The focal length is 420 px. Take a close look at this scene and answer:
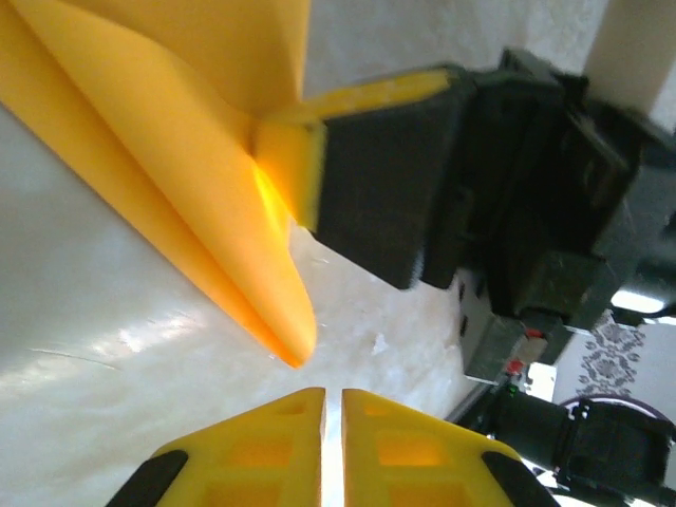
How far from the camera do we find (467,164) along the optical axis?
0.11 m

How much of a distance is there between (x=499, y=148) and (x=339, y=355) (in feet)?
0.43

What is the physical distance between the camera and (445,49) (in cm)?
22.6

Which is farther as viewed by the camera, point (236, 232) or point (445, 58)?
point (445, 58)

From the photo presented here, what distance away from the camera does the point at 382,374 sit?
0.24 m

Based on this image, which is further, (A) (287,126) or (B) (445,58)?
(B) (445,58)

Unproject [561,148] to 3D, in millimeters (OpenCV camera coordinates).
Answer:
(57, -27, 102)

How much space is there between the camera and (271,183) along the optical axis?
0.441ft

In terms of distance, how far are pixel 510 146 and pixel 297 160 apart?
0.187ft

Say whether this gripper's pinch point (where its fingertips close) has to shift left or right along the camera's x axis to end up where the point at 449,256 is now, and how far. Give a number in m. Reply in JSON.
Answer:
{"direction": "right", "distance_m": 0.034}

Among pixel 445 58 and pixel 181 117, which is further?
pixel 445 58

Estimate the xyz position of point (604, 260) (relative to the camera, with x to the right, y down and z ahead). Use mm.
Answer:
(57, 1, 85)

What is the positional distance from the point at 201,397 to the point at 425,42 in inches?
7.68

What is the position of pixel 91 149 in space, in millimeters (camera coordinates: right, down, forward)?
(-60, -27, 103)

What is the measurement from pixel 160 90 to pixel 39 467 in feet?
0.34

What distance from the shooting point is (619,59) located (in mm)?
104

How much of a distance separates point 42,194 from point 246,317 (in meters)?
0.07

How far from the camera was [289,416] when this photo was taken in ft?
0.25

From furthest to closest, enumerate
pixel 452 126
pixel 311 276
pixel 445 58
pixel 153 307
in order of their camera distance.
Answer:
pixel 445 58 > pixel 311 276 > pixel 153 307 > pixel 452 126

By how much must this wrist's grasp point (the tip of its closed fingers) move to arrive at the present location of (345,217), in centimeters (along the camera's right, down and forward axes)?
(0.3, -4.6, 2.6)

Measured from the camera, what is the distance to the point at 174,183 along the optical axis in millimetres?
116

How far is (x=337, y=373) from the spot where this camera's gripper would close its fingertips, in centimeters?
11.5

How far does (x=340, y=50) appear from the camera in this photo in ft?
0.54

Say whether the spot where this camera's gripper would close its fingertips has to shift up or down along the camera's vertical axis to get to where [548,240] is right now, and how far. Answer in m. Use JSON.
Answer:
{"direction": "up", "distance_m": 0.038}

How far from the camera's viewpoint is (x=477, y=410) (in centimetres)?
38.4

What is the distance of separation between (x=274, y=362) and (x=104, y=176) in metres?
0.10

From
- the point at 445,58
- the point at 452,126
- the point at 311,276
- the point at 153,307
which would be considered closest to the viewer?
the point at 452,126
